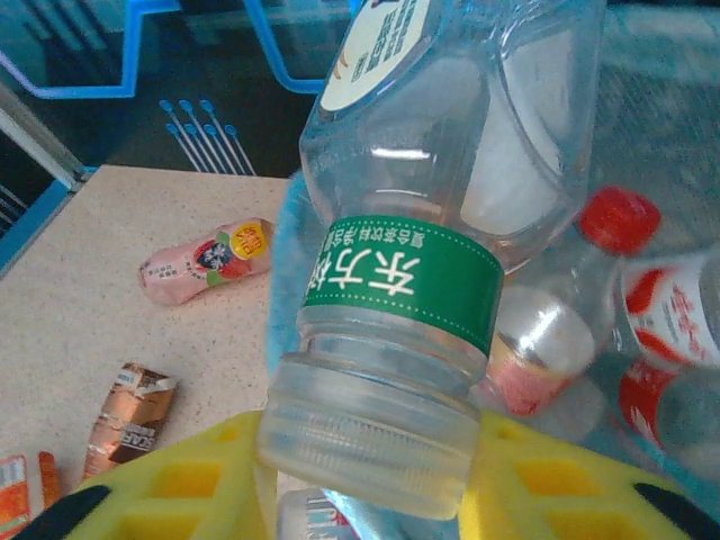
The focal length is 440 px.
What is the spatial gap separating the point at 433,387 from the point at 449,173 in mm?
42

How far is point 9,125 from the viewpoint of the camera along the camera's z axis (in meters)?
0.736

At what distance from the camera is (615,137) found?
242 mm

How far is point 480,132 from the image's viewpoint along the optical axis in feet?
0.294

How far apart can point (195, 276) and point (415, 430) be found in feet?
1.660

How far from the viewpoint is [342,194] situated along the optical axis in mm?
96

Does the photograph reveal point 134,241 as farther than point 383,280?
Yes

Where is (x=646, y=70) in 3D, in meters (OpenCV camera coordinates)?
(0.140, -0.100, 0.214)

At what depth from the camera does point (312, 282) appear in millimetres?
90

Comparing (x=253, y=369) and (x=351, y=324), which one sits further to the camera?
(x=253, y=369)

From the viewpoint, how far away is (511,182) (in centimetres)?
9.0

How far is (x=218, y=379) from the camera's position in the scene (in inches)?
19.27

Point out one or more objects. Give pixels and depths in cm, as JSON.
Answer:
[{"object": "green label", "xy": [405, 282], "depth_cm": 7.9}]

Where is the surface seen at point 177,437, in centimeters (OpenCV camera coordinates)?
(-19.5, 17.2, 46.2)

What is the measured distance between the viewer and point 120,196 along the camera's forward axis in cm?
73.4

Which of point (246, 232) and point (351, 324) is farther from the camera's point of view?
point (246, 232)

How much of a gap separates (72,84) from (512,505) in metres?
0.802

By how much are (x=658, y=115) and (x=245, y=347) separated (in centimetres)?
43.3
